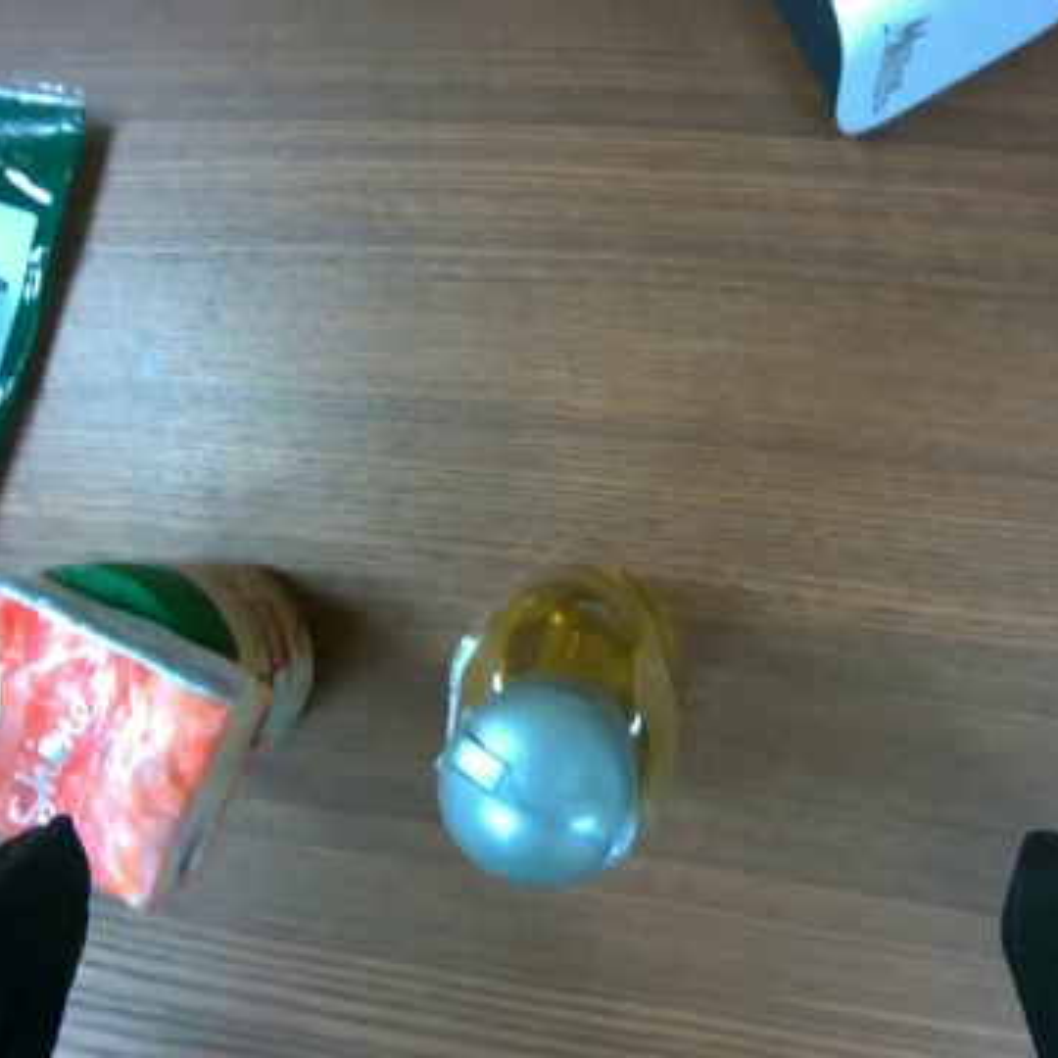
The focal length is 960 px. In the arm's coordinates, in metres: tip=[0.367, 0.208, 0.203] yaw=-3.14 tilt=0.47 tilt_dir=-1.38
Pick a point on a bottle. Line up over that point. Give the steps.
Bottle: at (565, 671)
Spot straight below the gripper: (578, 770)
Offset right in the image: about -0.003 m
Offset up in the image: about 0.012 m
Image right, in the arm's axes = (cos(yaw), sin(yaw)) = (cos(-3.14), sin(-3.14)) = (-1.000, -0.002)
Image up, in the arm's axes = (-sin(yaw), cos(yaw)) = (0.002, -1.000)
Move = offset right * image right + offset up * image up = -0.003 * (-1.000, -0.002) + 0.012 * (0.002, -1.000) = (0.003, -0.012) m
Target = tip + move = (0.367, 0.208) + (0.003, -0.012) = (0.370, 0.196) m
Distance to move = sqrt(0.003^2 + (-0.012)^2) = 0.012 m
Lined up to begin with (within 0.02 m)? 0.012 < 0.02, so yes
